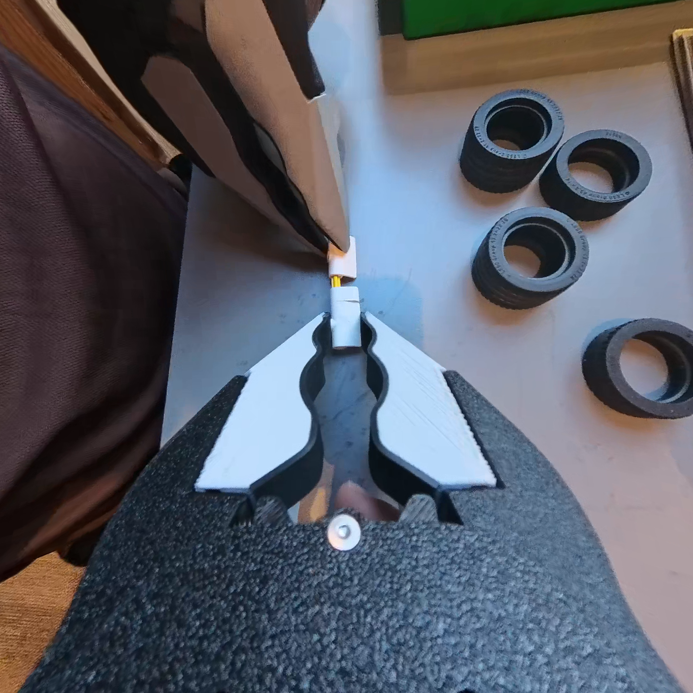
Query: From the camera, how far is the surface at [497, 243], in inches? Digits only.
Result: 5.2
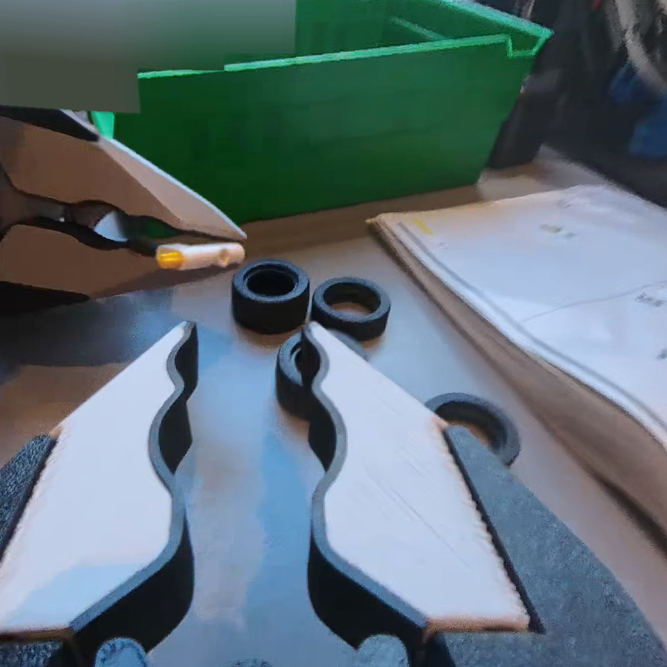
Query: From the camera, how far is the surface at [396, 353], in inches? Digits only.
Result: 10.9
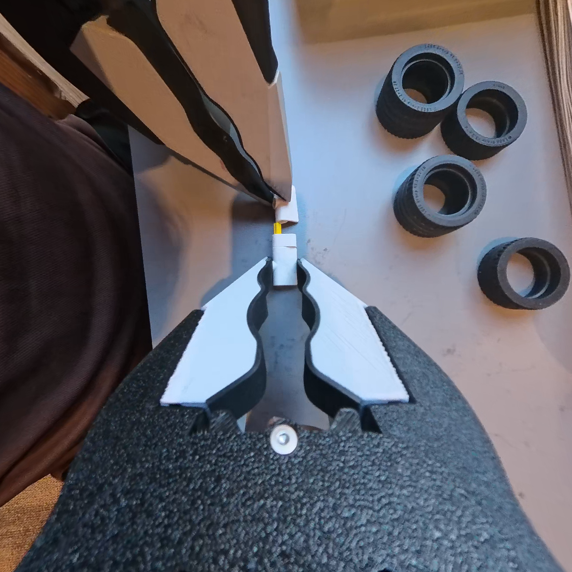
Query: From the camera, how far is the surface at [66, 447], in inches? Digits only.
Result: 6.6
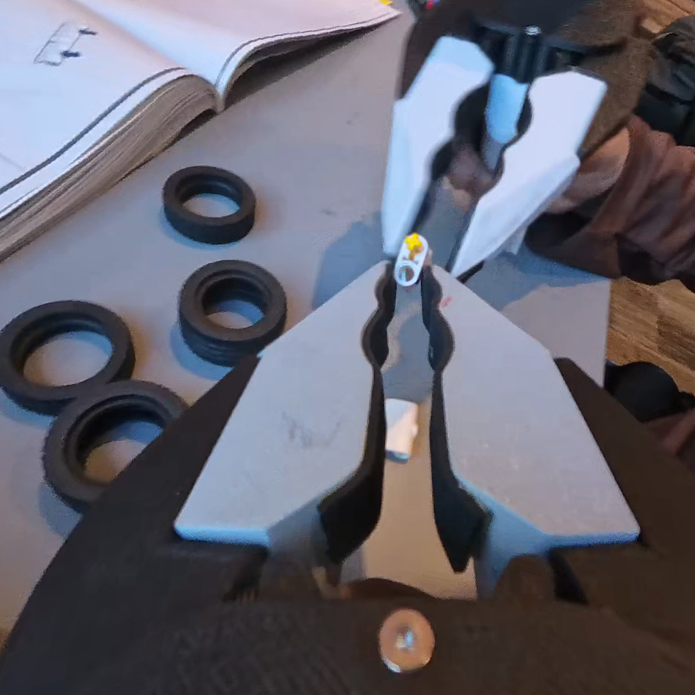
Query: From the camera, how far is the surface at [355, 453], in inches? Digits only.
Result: 3.0
